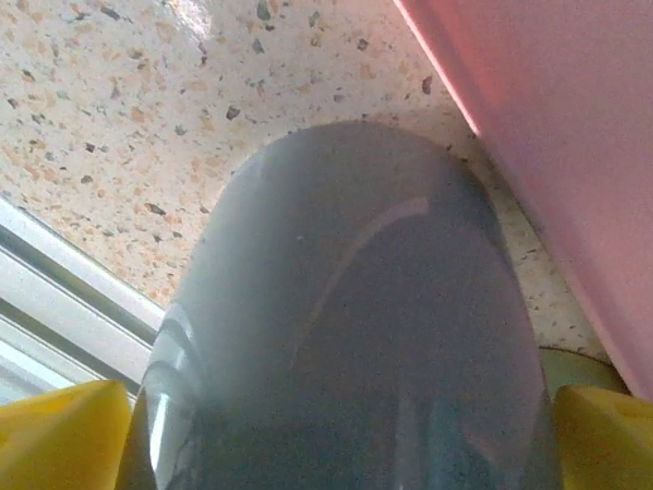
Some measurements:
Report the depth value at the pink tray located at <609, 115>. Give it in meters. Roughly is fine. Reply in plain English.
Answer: The pink tray located at <609, 115> is at a depth of 0.11 meters.
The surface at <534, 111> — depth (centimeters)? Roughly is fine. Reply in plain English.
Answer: Relative to the camera, the surface at <534, 111> sits at a depth of 11 centimeters.
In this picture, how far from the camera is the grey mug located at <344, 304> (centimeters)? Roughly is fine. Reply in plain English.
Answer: From the viewpoint of this photo, the grey mug located at <344, 304> is 8 centimeters away.
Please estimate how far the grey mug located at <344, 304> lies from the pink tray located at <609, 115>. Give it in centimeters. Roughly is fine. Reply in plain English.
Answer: Straight-line distance, the grey mug located at <344, 304> to the pink tray located at <609, 115>: 8 centimeters.
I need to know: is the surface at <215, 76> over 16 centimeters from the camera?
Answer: nope
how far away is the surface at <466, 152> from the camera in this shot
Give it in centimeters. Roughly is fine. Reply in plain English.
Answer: From the lens, the surface at <466, 152> is about 12 centimeters away.
